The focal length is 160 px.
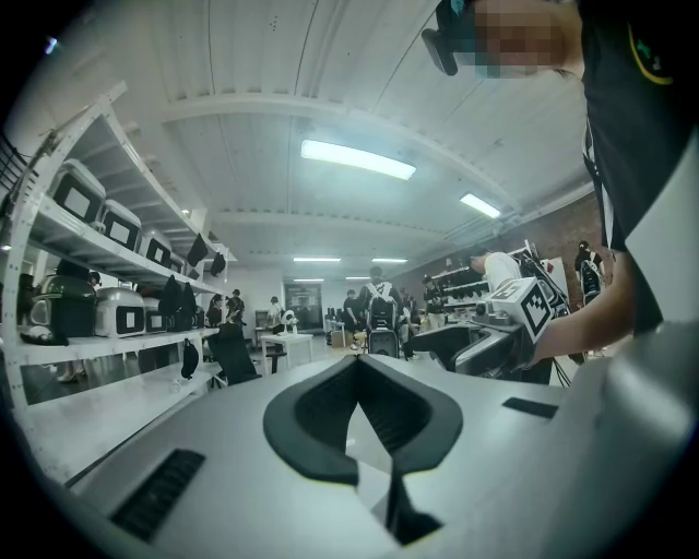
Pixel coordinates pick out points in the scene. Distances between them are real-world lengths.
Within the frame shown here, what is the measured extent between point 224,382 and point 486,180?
4393 millimetres

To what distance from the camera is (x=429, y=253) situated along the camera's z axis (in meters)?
4.95

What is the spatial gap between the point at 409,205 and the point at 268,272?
14.295 feet

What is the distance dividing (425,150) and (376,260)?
3792mm

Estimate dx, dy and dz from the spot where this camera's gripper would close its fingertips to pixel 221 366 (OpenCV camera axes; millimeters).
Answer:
(-1191, 749, 1031)

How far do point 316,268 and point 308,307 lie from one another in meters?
1.30

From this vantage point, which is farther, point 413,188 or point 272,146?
point 413,188

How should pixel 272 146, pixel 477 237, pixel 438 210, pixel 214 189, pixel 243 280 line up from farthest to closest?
1. pixel 243 280
2. pixel 477 237
3. pixel 438 210
4. pixel 214 189
5. pixel 272 146

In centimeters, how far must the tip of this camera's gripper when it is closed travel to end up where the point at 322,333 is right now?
554.2

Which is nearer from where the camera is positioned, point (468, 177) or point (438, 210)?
point (468, 177)

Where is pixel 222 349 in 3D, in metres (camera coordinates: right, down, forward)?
(-1.230, 0.687, 1.240)

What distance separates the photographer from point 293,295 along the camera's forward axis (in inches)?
198.26

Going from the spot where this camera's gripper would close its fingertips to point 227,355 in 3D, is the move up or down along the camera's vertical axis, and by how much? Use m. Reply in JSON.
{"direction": "down", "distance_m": 0.699}

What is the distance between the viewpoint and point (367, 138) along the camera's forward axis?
1.44 m

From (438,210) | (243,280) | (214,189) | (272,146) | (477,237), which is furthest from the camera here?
(243,280)

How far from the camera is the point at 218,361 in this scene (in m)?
1.15

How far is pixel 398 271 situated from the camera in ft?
19.02

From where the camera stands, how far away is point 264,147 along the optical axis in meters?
1.39

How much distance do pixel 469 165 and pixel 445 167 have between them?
0.34 m

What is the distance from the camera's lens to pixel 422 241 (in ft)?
14.45

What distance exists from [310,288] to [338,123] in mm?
4576

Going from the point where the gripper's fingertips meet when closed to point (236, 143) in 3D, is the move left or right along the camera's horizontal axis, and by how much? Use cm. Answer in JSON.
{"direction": "left", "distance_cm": 123.2}

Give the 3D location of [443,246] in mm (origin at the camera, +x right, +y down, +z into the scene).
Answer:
(2686, -917, 4498)

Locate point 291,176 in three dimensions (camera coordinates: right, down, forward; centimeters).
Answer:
(-80.5, -130.8, 187.4)

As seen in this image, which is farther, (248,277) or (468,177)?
(248,277)

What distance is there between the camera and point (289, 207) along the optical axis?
2.55m

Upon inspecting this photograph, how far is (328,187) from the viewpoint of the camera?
219.0 cm
